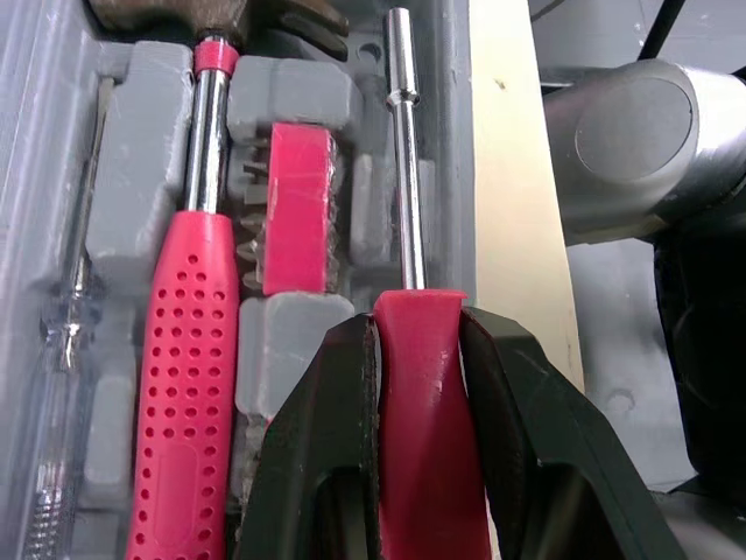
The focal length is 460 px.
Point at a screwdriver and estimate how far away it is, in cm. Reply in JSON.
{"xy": [188, 379], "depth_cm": 10.9}
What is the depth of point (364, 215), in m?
0.123
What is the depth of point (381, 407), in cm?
8.5
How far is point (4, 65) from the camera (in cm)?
11.3
